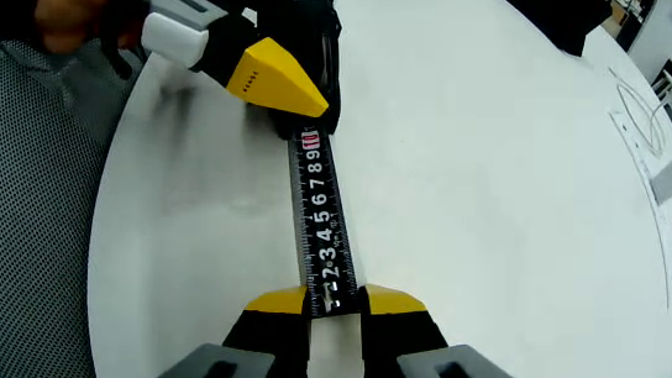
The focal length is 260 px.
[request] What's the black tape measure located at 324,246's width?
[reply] About 2.3 centimeters across.
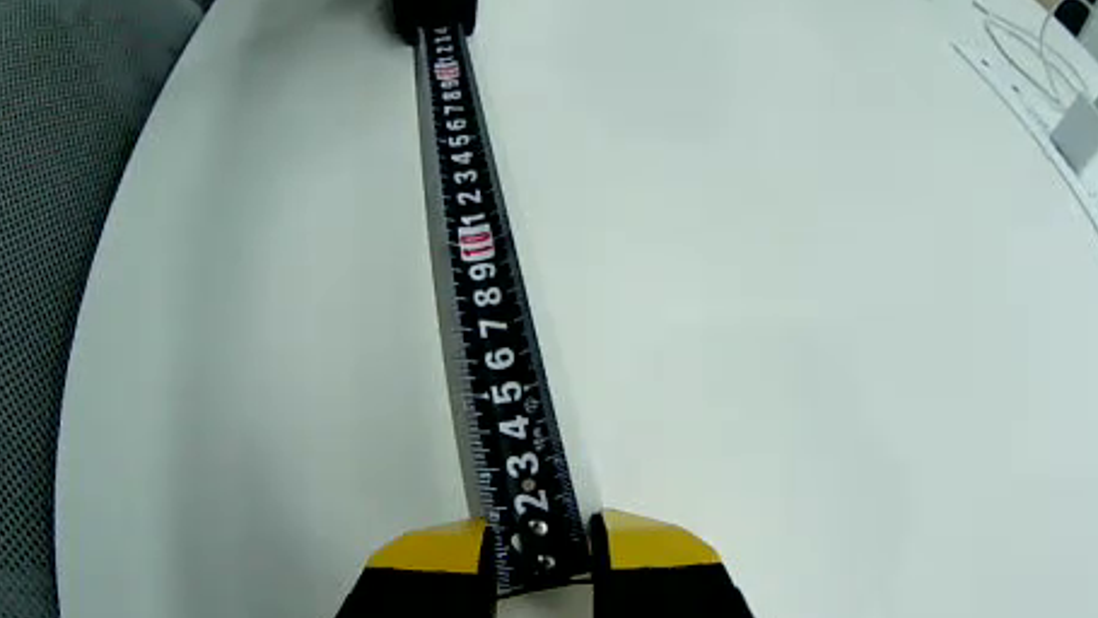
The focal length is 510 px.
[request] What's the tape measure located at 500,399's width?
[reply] About 2.6 centimeters across.
